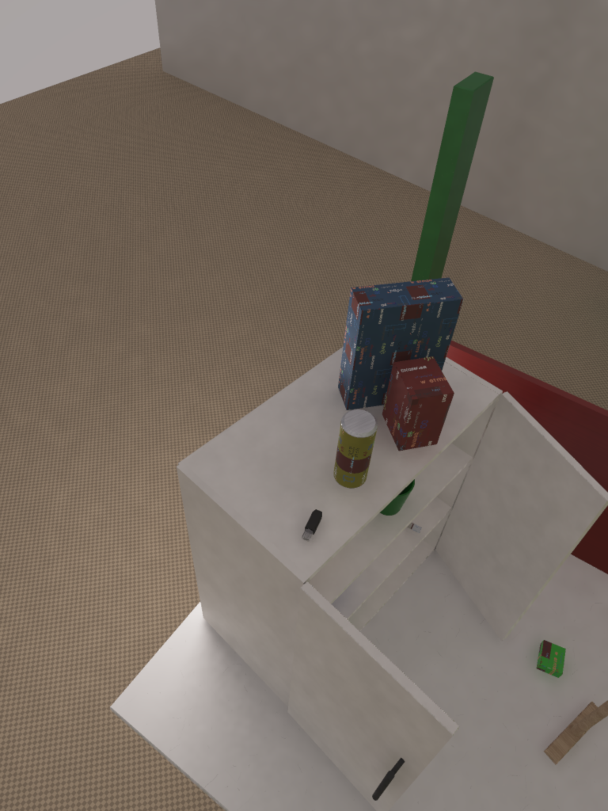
**Question:** whats closer to the camera the point at (467, 405) or the plug @ (312, 524)
Tell me briefly.
**Answer:** Going with the plug @ (312, 524).

**Question:** whats closer to the camera the point at (271, 457) or the point at (598, 767)
Tell me briefly.
**Answer:** Going with the point at (271, 457).

**Question:** whats closer to the camera the can @ (355, 447) or the box @ (551, 658)
Tell me briefly.
**Answer:** Going with the can.

